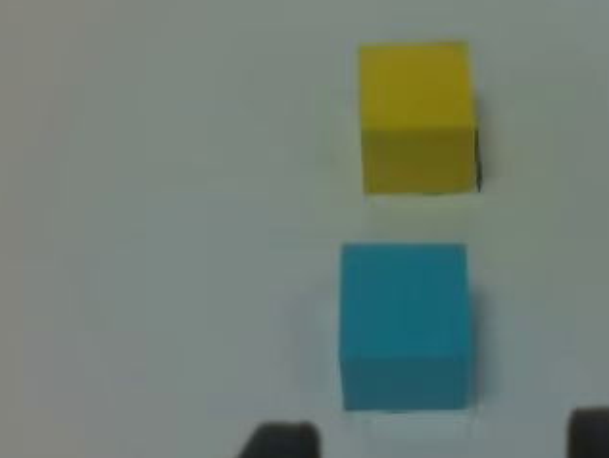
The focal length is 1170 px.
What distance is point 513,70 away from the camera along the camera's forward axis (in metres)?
0.472

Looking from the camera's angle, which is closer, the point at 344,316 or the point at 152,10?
the point at 344,316

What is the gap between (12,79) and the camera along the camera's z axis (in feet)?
1.588

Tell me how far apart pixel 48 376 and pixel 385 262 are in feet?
0.400

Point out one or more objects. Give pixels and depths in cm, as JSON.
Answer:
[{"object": "yellow cube", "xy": [414, 116], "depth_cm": 40.9}, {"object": "sky-blue cube", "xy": [406, 324], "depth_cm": 36.5}]

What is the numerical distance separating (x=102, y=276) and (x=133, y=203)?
0.033 metres

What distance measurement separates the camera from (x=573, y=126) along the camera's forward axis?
1.490 feet

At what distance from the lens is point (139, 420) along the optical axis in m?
0.396

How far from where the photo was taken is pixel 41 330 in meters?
0.418

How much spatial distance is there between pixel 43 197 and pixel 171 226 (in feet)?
0.167

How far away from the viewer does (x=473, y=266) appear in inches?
16.57

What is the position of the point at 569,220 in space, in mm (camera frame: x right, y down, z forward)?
(98, -3, 429)

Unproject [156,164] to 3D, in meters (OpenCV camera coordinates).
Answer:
(-0.057, -0.025, 0.455)

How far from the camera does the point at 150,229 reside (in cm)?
43.8

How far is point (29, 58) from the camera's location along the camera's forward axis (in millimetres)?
490

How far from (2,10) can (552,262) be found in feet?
0.839
